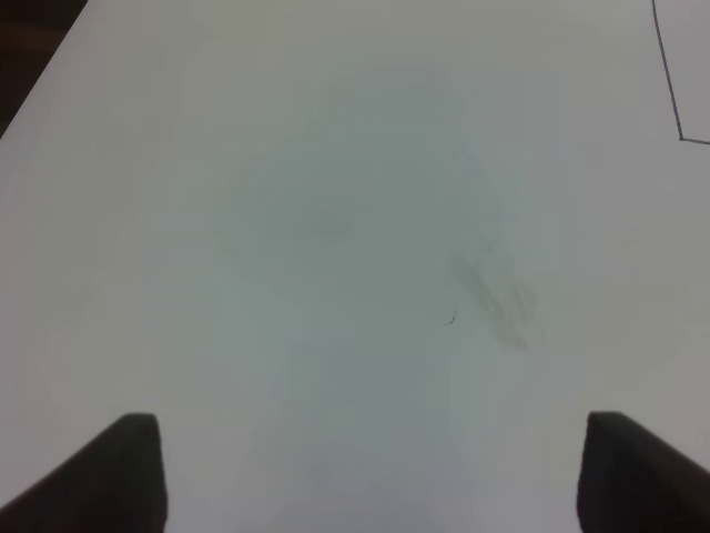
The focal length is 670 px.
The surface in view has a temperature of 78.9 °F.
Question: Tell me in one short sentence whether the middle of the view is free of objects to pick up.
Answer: Yes, there are no objects to pick up in the middle of the view.

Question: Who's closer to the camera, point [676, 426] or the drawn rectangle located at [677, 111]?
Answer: point [676, 426]

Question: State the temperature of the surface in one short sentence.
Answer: The surface is at 78.9 °F.

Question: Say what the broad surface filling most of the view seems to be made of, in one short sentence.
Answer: It seems to be made of a smooth laminate or coated board.

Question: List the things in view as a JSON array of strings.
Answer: ["pale surface", "faint grey smudge", "small dark mark", "thin dark lines meeting at a corner", "two dark gripper tips"]

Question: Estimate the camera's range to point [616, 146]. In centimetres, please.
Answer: about 48.3 centimeters

